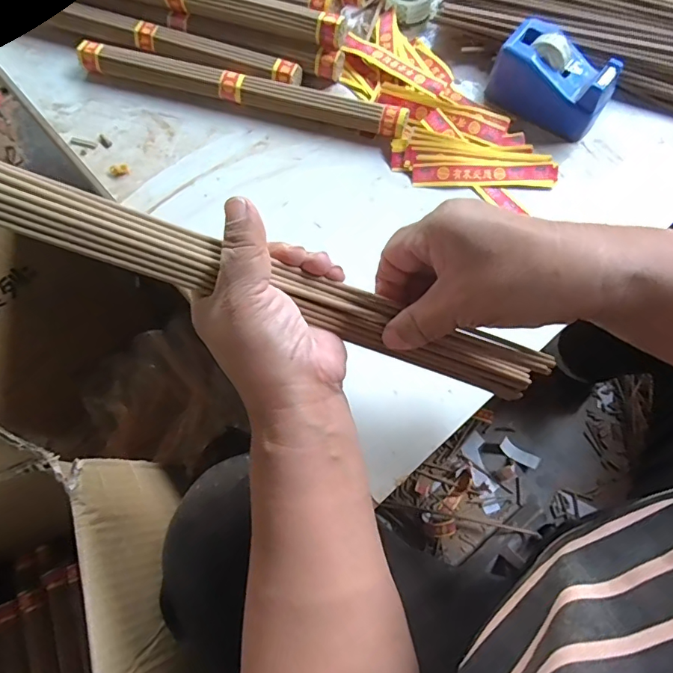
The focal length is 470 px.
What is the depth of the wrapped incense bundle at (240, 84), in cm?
44.3
